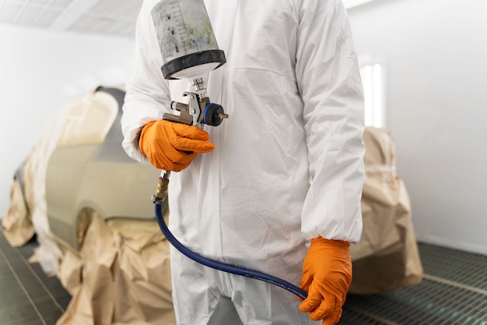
**Is distance camera to the point at [213, 84] smaller than 1.9 m? Yes or no?**
yes

**i need the depth for the orange rubber glove near [173, 144]
[m] No need to be exact. Just the number.**
1.3

**depth from camera for the blue air hose
[m] No need to be exact. Just the number.**
1.3

**If you measured straight from the orange rubber glove near [173, 144] to the blue air hose near [222, 265] with a ruler, what would you get? [m] No need to be exact. Just the number.**
0.3

**What's the depth to the point at [322, 164]? [m] No need to be exact. Just the number.**
1.2

**From the camera, how far is the point at [286, 213]? [m] No need to be exact. Just the number.**
1.3

**How far is the point at [276, 142] from where the picture was taken? [m] No need to be exact. Just the number.**
1.3

